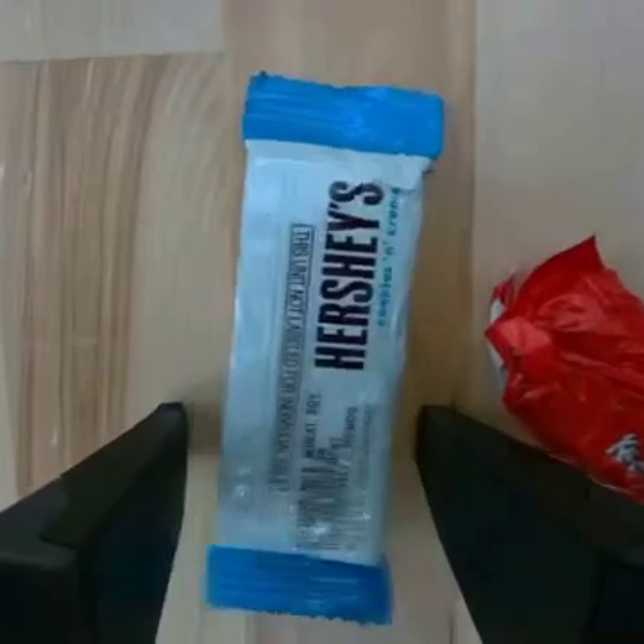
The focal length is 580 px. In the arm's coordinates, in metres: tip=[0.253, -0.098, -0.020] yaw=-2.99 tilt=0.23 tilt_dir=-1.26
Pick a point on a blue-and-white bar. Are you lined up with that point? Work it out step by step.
Blue-and-white bar: pixel (324, 340)
Where the gripper would land: (307, 428)
Error right in the picture ≈ 0.002 m
Error up in the picture ≈ 0.019 m
Picture right, in the arm's axes = (cos(yaw), sin(yaw)) = (cos(-2.99), sin(-2.99)) = (-0.989, -0.151)
Picture up, in the arm's axes = (-sin(yaw), cos(yaw)) = (0.151, -0.989)
Move = error right × picture right + error up × picture up = 0.002 × (-0.989, -0.151) + 0.019 × (0.151, -0.989) = (0.001, -0.019) m
New position = tip + move = (0.253, -0.098) + (0.001, -0.019) = (0.254, -0.117) m
Length of the move = √(0.001² + (-0.019)²) = 0.019 m
Lined up (within 0.02 m)? 0.019 < 0.02, so yes
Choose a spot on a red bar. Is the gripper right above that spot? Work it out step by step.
Red bar: pixel (632, 421)
Where the gripper would land: (307, 428)
Error right in the picture ≈ 0.049 m
Error up in the picture ≈ 0.008 m
Picture right, in the arm's axes = (cos(yaw), sin(yaw)) = (cos(-2.99), sin(-2.99)) = (-0.989, -0.151)
Picture up, in the arm's axes = (-sin(yaw), cos(yaw)) = (0.151, -0.989)
Move = error right × picture right + error up × picture up = 0.049 × (-0.989, -0.151) + 0.008 × (0.151, -0.989) = (-0.047, -0.015) m
New position = tip + move = (0.253, -0.098) + (-0.047, -0.015) = (0.206, -0.113) m
Length of the move = √((-0.047)² + (-0.015)²) = 0.049 m
Lined up (within 0.02 m)? 0.049 ≥ 0.02, so no
